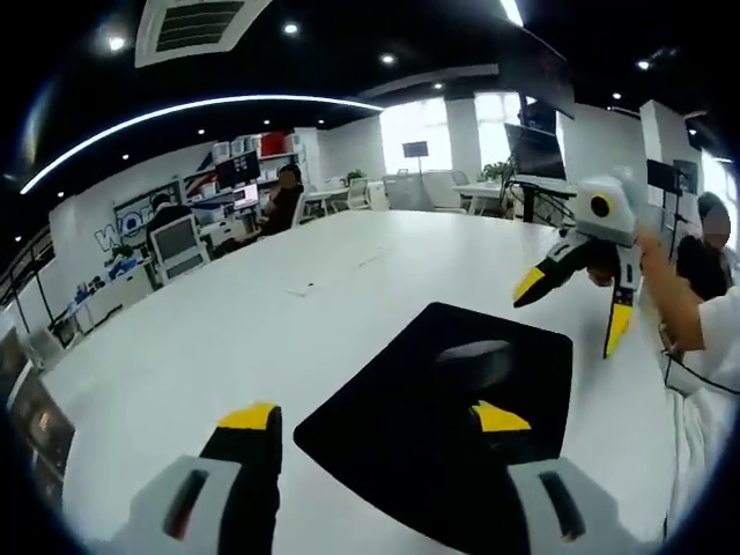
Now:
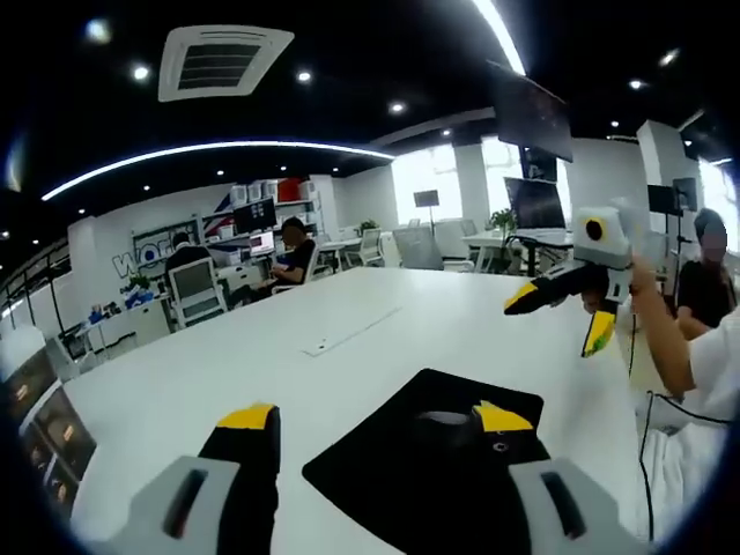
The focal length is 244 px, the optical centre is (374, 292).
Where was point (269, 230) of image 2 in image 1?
[253, 183]
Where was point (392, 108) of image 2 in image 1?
[382, 59]
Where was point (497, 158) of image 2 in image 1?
[491, 113]
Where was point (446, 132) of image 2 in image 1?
[438, 85]
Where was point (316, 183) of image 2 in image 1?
[301, 135]
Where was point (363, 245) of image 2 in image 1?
[350, 194]
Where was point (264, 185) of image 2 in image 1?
[247, 140]
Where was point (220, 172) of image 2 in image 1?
[201, 131]
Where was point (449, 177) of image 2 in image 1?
[439, 130]
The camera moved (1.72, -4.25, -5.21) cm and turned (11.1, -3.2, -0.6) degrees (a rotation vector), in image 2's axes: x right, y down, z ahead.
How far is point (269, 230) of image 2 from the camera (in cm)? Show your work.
In image 1: (253, 183)
Lens distortion: too large to triangulate
Estimated depth ≈ 268.7 cm
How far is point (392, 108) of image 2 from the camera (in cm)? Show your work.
In image 1: (382, 59)
Lens distortion: too large to triangulate
Estimated depth ≈ 296.3 cm
